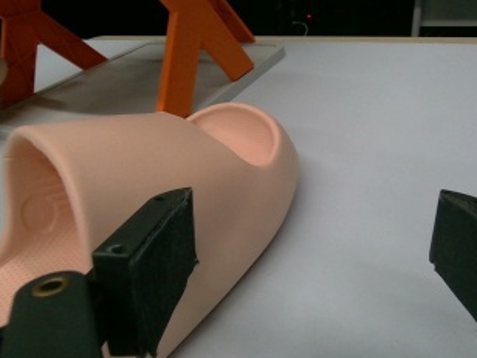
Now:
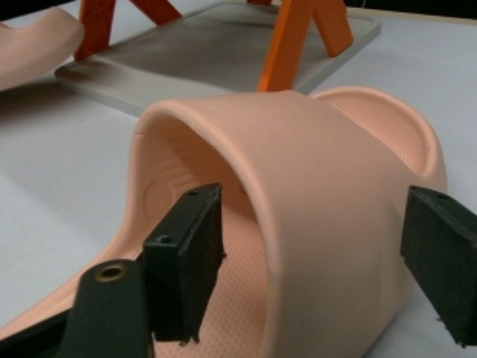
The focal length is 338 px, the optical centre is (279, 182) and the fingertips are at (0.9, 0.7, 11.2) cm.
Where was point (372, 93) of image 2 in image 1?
[240, 107]
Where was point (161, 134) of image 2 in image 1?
[29, 156]
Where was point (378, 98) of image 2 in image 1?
[245, 110]
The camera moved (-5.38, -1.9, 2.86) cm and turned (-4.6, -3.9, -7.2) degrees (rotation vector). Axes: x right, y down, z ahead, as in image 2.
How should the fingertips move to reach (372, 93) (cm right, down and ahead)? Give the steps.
Match in image 1: (240, 107)
Lens distortion: small
Corrected for the turn = (240, 107) rotated by (4.6, 3.9, 7.2) degrees = (274, 75)
Disparity in x = 274 - 372 = -98 px
Pixels from centre = 274 - 279 = -5 px
Depth = (focal length × move right - pixels from centre × move ahead) / disparity = (338 × (-5.38) - (-5) × 2.86) / (-98) = (-1818.44 - (-14.3)) / (-98) = -1804.14 / (-98) = 18.4 cm
Right of the camera = (x - centre x) × depth / focal length = (372 - 279) × 18.4 / 338 = 5.1 cm
Down from the camera = (y - centre y) × depth / focal length = (93 - 182) × 18.4 / 338 = -4.8 cm
From the fingertips = (right, down, depth) - fingertips = (5.1, -4.8, 18.4) - (0.9, 0.7, 11.2) = (4.2, -5.5, 7.2) cm
Between the fingers? no
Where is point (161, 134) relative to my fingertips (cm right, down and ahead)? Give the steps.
Match in image 1: (29, 156)
Lens distortion: small
Corrected for the turn = (29, 156) rotated by (4.6, 3.9, 7.2) degrees = (67, 102)
Disparity in x = 67 - 161 = -94 px
Pixels from centre = 67 - 279 = -212 px
Depth = (focal length × move right - pixels from centre × move ahead) / disparity = (338 × (-5.38) - (-212) × 2.86) / (-94) = (-1818.44 - (-606.32)) / (-94) = -1212.12 / (-94) = 12.9 cm
Right of the camera = (x - centre x) × depth / focal length = (161 - 279) × 12.9 / 338 = -4.5 cm
Down from the camera = (y - centre y) × depth / focal length = (134 - 182) × 12.9 / 338 = -1.8 cm
From the fingertips = (right, down, depth) - fingertips = (-4.5, -1.8, 12.9) - (0.9, 0.7, 11.2) = (-5.4, -2.5, 1.7) cm
Between the fingers? no
